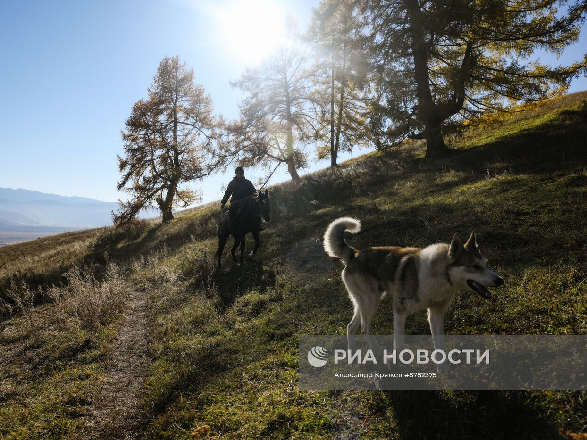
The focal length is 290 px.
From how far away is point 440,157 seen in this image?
15.4 meters

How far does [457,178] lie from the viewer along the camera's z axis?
11.5 m

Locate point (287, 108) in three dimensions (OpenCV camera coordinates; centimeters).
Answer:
(-46, -895, 2316)

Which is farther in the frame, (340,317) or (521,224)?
(521,224)

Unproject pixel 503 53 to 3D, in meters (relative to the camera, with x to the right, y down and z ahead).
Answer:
(10.95, -8.67, 14.78)

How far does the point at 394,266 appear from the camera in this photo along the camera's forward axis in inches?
153

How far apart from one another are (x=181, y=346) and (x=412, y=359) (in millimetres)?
4247

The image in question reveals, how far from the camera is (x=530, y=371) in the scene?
124 inches

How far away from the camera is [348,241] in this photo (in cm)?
948

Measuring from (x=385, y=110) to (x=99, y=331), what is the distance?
1492 centimetres

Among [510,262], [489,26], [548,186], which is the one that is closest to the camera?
[510,262]

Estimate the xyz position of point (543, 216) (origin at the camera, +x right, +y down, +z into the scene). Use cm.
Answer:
(592, -8, 669)

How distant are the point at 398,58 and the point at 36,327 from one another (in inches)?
719

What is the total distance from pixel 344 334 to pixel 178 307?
5099mm

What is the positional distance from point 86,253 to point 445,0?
1041 inches

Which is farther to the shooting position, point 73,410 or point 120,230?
point 120,230

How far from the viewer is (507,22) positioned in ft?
42.3

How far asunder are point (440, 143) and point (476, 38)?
4.97 meters

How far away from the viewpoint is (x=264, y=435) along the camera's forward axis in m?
3.29

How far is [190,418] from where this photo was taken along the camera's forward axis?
3783 millimetres

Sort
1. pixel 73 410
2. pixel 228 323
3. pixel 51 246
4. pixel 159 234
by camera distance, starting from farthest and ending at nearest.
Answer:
pixel 51 246, pixel 159 234, pixel 228 323, pixel 73 410

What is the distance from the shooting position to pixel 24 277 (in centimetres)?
1358
